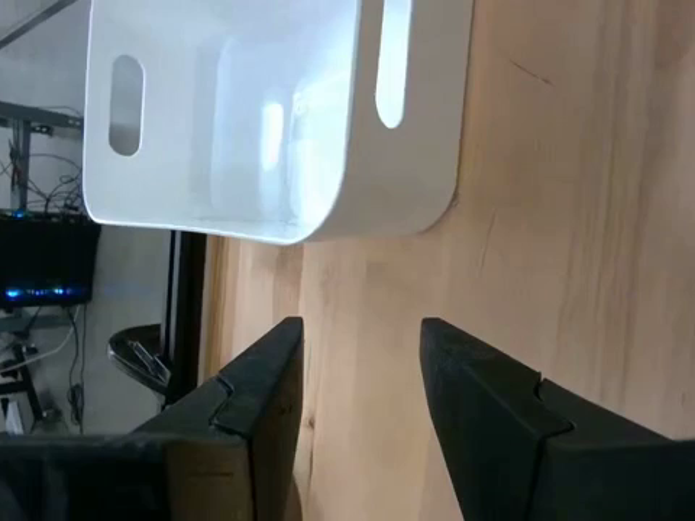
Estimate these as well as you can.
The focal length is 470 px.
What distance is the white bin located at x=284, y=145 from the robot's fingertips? 18.0 cm
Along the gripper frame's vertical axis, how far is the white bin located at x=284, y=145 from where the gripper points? 2.8 cm up
